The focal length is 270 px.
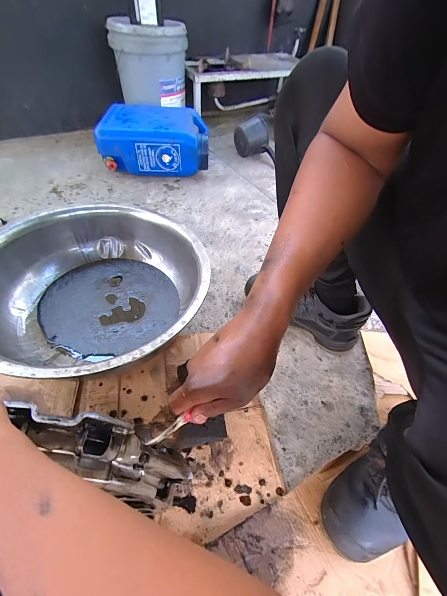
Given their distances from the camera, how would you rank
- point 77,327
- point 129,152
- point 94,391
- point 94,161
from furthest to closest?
point 94,161 > point 129,152 > point 77,327 > point 94,391

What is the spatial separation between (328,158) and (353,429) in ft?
1.63

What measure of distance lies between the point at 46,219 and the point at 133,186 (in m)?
0.50

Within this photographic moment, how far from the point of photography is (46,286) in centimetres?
69.0

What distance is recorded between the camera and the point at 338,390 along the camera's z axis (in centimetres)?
58.1

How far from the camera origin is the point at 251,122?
49.53 inches

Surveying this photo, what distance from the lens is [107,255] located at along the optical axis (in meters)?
0.79

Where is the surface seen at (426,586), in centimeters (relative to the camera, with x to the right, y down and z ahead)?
(30.1, 43.0, 36.8)

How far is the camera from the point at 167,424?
1.657ft

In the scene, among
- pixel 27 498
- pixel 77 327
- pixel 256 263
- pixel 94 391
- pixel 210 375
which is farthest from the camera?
pixel 256 263

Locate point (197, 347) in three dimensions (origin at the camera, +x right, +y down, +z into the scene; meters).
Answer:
(-0.062, 0.121, 0.625)

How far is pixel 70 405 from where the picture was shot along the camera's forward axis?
0.50 meters

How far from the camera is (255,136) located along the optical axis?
1268 mm

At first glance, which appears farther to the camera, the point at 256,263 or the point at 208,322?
the point at 256,263

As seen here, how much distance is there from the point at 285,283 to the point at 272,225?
30.14 inches

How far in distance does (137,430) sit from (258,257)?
595 mm

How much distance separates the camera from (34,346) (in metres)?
0.58

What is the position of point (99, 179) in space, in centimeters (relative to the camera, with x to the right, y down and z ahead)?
(-51.2, -47.6, 112.6)

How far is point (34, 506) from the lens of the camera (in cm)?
12.9

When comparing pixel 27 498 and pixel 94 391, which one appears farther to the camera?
pixel 94 391

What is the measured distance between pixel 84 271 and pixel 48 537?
2.359ft

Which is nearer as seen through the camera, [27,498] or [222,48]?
[27,498]

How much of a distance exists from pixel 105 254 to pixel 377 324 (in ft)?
2.56
